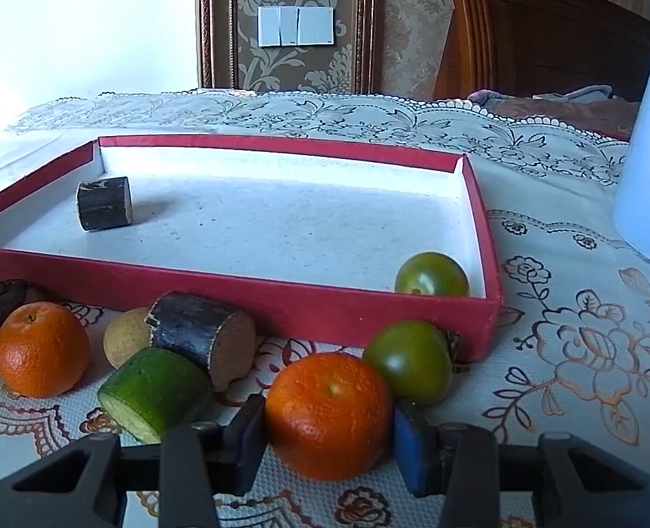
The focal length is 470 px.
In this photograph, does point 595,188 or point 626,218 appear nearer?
point 626,218

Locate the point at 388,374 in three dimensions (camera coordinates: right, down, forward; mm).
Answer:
(22, 39, 162)

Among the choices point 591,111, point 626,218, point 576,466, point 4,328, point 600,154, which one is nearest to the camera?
point 576,466

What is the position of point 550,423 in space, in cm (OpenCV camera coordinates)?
(9.1, 6.3, 16.7)

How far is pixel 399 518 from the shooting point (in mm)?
135

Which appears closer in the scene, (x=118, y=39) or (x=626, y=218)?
(x=626, y=218)

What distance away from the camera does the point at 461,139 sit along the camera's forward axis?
491 mm

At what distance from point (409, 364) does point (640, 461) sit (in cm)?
10.7

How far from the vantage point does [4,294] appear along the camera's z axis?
19.9cm

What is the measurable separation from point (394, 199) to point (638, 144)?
20.1cm

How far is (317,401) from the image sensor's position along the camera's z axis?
0.124 meters

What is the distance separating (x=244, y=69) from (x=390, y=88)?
1.364 ft

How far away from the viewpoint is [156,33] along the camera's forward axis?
83.9 centimetres

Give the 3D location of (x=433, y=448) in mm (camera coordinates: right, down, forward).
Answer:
(24, 40, 96)

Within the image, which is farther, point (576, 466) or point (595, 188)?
point (595, 188)

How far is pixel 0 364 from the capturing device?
0.161 metres

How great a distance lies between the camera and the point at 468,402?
0.179 m

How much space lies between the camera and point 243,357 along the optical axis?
0.185 metres

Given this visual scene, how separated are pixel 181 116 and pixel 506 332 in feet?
1.640

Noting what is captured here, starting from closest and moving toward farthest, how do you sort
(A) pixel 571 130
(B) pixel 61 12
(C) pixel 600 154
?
(C) pixel 600 154 < (A) pixel 571 130 < (B) pixel 61 12

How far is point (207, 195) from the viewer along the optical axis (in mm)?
343

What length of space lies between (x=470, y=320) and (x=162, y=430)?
12.4 centimetres

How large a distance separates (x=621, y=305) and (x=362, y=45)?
3.159 ft
